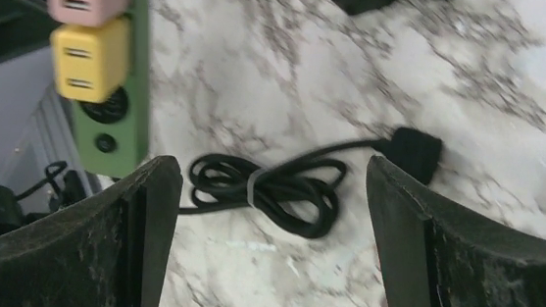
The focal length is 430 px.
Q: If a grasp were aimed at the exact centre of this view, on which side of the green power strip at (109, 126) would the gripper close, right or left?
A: right
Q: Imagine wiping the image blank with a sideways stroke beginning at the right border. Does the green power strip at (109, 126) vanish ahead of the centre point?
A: no
